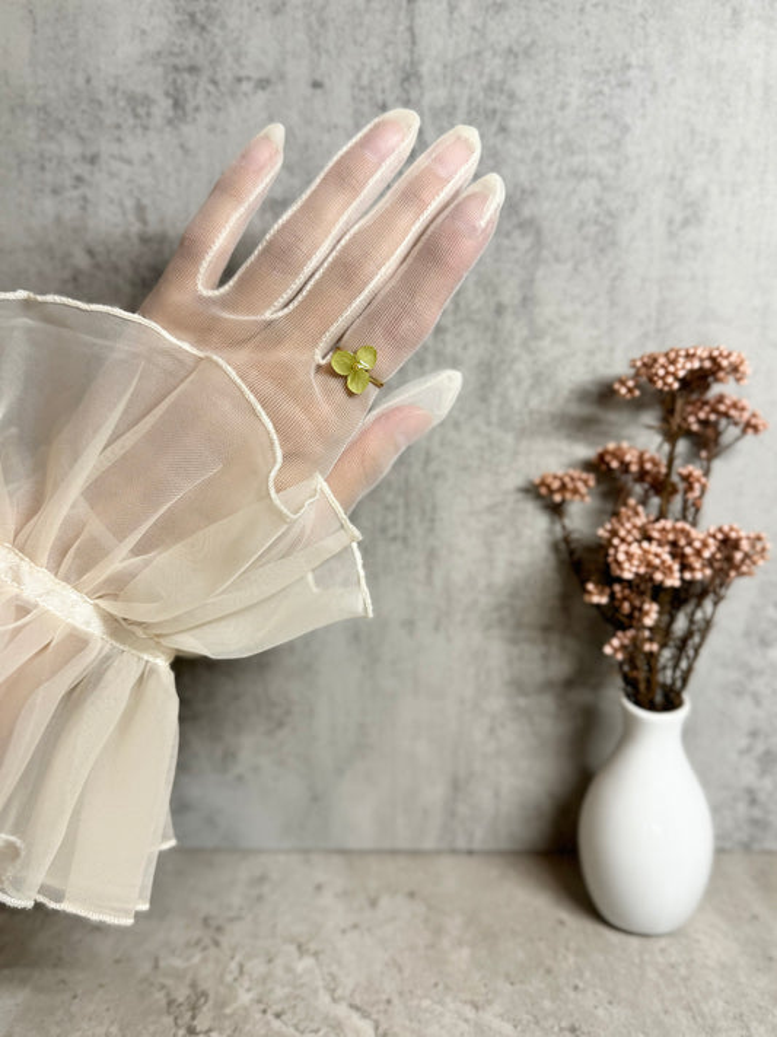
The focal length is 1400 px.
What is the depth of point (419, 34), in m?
0.648
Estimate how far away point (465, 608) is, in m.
0.730
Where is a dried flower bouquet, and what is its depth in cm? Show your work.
Pixel: (662, 521)
Opposite edges: (639, 705), (685, 349)
Apparent span = √((685 - 639)² + (705 - 349)²) = 359 px
Actual span ≈ 17.5 cm
Depth = focal length · actual span / apparent span = 1400 · 17.5 / 359 = 68.2 cm
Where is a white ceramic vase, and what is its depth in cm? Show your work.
Pixel: (647, 826)
Opposite edges: (645, 934), (650, 712)
Apparent span = √((650 - 645)² + (934 - 712)²) = 222 px
Actual span ≈ 10.9 cm
Depth = focal length · actual span / apparent span = 1400 · 10.9 / 222 = 68.7 cm
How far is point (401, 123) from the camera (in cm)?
60.4
